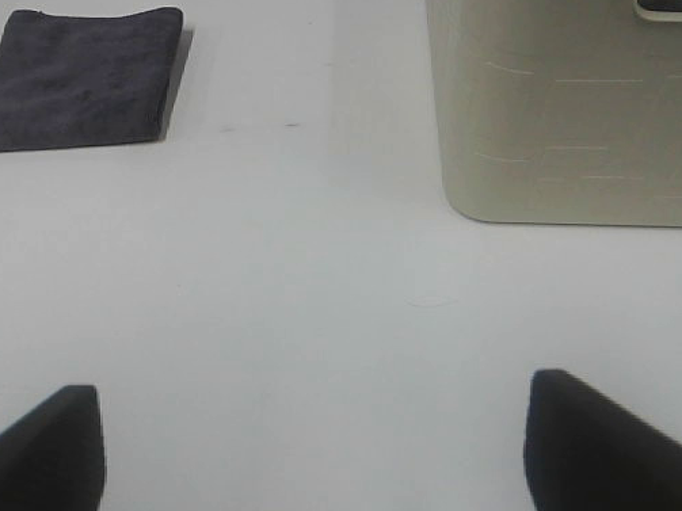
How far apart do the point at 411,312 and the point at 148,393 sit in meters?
0.164

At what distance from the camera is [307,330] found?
0.413 m

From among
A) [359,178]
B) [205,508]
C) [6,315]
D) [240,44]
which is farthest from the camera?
[240,44]

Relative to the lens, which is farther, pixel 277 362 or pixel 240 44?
pixel 240 44

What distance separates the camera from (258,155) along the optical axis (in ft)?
1.687

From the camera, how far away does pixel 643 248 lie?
459 millimetres

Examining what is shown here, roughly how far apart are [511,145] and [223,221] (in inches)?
7.77

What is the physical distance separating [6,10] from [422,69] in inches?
15.80

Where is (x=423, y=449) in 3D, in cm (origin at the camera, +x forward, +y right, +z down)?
(36.6, 4.4, 10.3)

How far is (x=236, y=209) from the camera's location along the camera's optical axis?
0.477m

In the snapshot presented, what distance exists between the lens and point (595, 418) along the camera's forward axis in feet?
0.328

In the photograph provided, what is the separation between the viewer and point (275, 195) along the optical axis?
0.486 metres

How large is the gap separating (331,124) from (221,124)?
88 mm

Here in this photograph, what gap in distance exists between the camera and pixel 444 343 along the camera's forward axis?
1.341ft

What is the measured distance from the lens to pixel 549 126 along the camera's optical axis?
0.395m

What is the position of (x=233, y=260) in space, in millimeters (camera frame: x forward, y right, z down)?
(447, -71, 4)

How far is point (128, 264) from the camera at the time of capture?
0.443 metres

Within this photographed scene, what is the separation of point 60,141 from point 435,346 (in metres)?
0.324

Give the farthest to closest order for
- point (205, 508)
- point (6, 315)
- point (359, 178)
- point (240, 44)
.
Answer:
point (240, 44) > point (359, 178) > point (6, 315) > point (205, 508)

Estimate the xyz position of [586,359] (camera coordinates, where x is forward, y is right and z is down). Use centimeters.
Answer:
(40.4, 14.2, 6.0)

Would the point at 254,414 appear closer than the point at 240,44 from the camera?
Yes

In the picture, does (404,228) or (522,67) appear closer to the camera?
(522,67)

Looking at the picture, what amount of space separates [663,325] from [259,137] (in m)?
0.308
